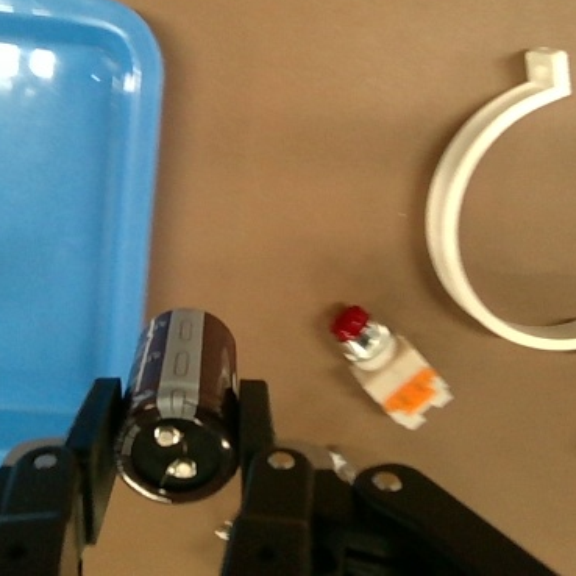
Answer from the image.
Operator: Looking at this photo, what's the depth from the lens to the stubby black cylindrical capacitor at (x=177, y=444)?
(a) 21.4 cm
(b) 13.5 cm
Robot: (b) 13.5 cm
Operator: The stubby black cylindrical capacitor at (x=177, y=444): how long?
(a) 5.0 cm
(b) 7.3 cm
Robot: (a) 5.0 cm
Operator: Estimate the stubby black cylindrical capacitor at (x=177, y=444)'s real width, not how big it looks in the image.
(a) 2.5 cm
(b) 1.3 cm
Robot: (a) 2.5 cm
